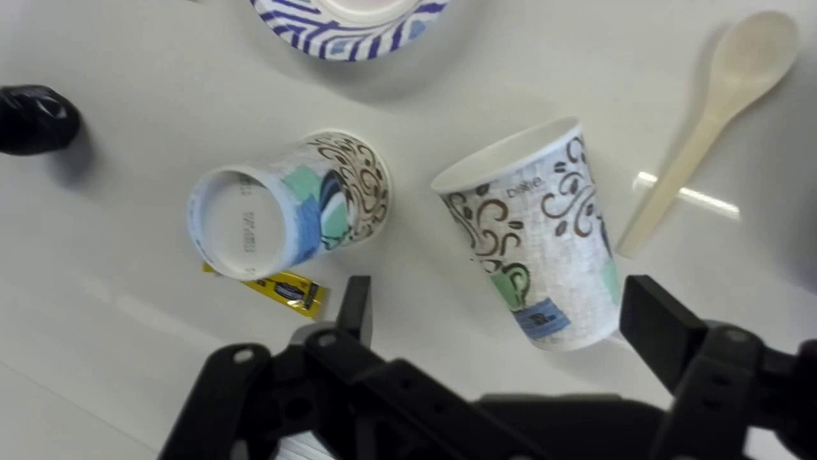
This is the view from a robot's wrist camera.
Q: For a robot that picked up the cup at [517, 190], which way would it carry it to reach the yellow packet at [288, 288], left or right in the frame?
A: left
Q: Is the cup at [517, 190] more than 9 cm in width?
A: Nope.
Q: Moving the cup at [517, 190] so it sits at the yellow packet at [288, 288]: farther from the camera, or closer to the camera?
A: farther
